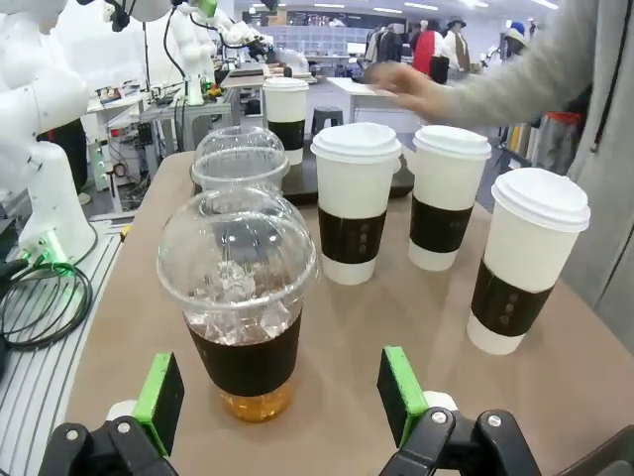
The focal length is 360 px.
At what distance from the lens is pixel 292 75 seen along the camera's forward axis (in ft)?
6.939

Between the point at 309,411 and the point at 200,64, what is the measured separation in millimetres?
2376

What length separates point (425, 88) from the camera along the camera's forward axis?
51.7cm

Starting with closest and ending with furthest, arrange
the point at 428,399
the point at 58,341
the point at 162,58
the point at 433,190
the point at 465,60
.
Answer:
the point at 428,399 → the point at 433,190 → the point at 58,341 → the point at 162,58 → the point at 465,60

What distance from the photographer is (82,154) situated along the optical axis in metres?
2.683

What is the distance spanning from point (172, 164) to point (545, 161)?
269.0 centimetres

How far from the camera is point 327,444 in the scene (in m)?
0.246

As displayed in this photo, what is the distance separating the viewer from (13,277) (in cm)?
54.9

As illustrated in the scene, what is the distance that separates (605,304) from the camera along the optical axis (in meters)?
0.380

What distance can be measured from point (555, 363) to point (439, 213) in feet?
0.687

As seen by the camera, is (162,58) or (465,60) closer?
(162,58)

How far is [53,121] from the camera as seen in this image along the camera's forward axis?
0.545 meters

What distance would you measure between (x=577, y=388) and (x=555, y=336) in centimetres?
7.3

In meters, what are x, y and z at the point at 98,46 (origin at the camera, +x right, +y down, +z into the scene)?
(-1.391, -1.270, 1.721)

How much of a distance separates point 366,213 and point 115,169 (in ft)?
9.276

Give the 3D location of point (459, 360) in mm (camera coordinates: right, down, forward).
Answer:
(135, 109, 314)

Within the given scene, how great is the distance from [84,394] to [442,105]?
60.5cm

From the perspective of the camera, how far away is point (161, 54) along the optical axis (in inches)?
83.67

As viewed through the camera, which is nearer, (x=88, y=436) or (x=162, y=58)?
(x=88, y=436)

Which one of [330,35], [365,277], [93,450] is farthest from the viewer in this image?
[330,35]

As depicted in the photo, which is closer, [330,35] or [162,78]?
[162,78]

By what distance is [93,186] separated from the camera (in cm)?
287.3

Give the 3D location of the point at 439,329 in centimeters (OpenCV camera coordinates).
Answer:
(12.5, 8.6, 34.9)
